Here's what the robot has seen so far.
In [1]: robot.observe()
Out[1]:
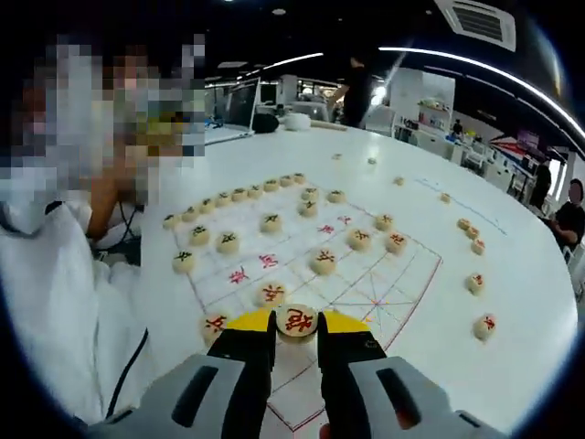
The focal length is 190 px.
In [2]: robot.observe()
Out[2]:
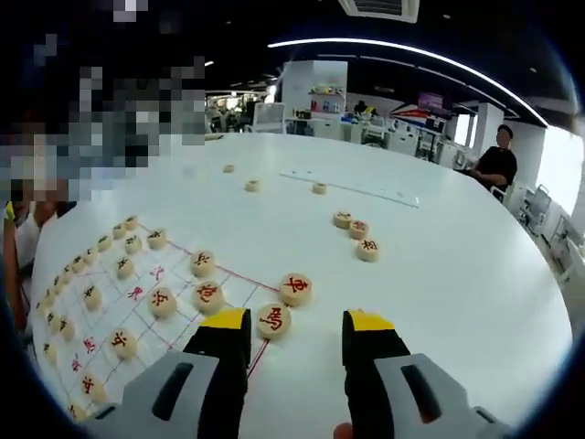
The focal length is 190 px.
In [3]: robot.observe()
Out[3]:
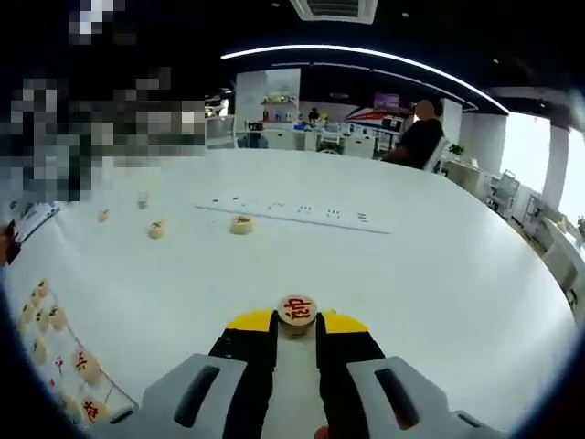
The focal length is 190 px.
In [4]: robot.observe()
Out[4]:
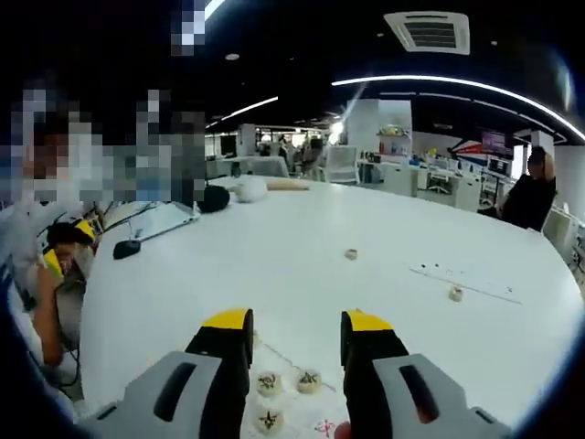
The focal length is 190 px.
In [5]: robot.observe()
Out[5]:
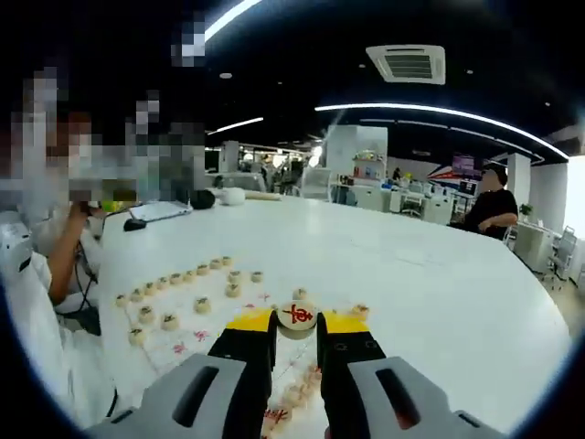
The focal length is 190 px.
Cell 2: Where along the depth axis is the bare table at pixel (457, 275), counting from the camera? Depth: 16.9 cm.
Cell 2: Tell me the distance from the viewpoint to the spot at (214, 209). The depth is 27.9 cm.
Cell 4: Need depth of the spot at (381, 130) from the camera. I'd estimate 329.4 cm.
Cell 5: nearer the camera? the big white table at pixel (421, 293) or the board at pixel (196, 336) The board, it seems.
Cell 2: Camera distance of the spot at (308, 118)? Depth: 294.0 cm.
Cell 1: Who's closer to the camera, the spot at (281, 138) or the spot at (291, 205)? Pretty sure it's the spot at (291, 205).
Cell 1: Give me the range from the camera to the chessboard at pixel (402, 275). Roughly 18.0 cm.
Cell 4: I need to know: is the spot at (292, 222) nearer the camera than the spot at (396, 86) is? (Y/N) Y.
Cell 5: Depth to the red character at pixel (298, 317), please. Maybe 10.9 cm.
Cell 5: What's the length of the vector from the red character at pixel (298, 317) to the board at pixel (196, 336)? My estimate is 17.1 cm.
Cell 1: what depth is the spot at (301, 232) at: 23.6 cm.
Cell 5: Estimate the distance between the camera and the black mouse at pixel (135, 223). 50.8 cm, roughly.
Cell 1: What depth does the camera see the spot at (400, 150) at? I'd say 69.1 cm.
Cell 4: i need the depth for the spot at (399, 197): It's roughly 79.5 cm from the lens.
